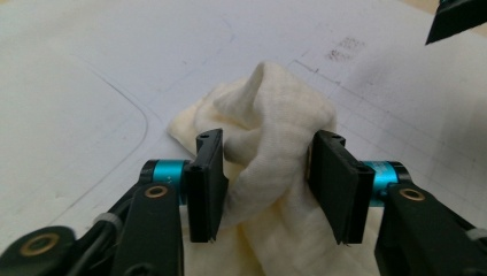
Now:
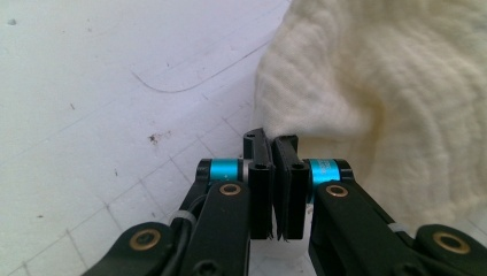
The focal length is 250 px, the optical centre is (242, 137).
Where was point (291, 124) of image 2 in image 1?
moved
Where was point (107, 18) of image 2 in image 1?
out of view
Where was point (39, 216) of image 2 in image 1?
out of view
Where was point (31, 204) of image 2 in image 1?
out of view
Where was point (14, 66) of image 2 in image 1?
out of view
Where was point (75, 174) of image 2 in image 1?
out of view
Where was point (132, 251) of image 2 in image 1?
on the gripper
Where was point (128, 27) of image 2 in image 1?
out of view
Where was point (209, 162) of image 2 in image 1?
on the gripper
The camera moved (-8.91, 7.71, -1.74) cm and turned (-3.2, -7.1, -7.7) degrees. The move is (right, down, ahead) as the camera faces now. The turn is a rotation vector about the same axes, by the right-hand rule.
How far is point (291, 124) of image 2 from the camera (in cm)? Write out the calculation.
Match in image 1: it moved, so can't triangulate
Estimated depth ≈ 10.7 cm
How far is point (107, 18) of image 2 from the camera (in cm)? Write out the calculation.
Match in image 1: out of view, so can't triangulate
Estimated depth ≈ 19.5 cm
